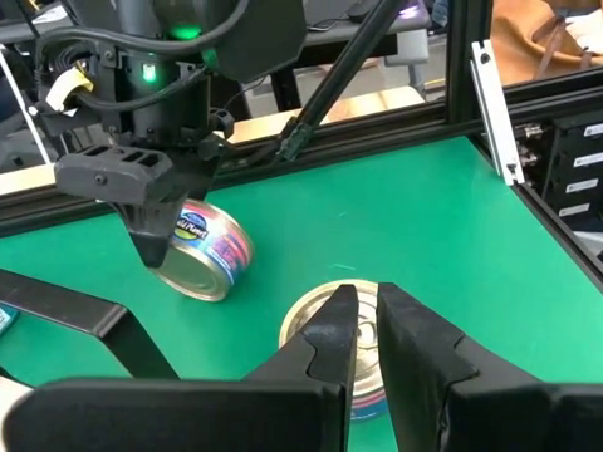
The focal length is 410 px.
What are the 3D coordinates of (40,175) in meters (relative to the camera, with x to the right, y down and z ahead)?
(-0.367, -0.072, 0.600)

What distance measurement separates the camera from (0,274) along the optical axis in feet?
0.45

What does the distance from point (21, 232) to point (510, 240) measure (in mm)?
532

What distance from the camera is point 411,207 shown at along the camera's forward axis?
0.39 meters

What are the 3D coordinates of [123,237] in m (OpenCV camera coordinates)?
(-0.190, 0.013, 0.451)

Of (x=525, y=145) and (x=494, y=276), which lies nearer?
(x=494, y=276)

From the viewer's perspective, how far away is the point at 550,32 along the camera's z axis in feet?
2.83

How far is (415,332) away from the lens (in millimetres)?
73

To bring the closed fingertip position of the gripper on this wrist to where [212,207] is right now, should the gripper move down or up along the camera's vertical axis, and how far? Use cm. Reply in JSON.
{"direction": "up", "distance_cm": 3.4}

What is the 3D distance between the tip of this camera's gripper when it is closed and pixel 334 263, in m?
0.25

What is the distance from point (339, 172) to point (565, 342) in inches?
10.97

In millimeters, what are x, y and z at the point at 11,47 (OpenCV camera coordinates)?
(-467, -290, 692)

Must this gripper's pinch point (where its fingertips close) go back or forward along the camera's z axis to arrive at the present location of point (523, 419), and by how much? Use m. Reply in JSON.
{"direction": "back", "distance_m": 0.071}

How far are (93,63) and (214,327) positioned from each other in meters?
0.20

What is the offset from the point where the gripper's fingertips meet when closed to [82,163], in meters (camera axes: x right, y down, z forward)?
(-0.135, -0.053, 0.117)

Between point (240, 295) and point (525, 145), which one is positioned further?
point (525, 145)

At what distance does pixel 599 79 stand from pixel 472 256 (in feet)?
1.11

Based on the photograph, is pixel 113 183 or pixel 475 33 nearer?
pixel 113 183

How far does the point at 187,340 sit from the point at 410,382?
0.935ft

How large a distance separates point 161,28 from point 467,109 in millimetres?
347

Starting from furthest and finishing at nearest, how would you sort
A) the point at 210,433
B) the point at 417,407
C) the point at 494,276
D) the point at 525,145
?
the point at 525,145 → the point at 494,276 → the point at 417,407 → the point at 210,433

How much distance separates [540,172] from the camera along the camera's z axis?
1.634ft

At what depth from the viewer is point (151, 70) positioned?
242mm

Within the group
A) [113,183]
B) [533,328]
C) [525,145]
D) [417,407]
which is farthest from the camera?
[525,145]

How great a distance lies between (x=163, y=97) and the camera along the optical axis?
0.25 metres

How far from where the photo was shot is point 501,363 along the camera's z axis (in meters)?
0.06

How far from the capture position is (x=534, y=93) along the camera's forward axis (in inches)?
19.12
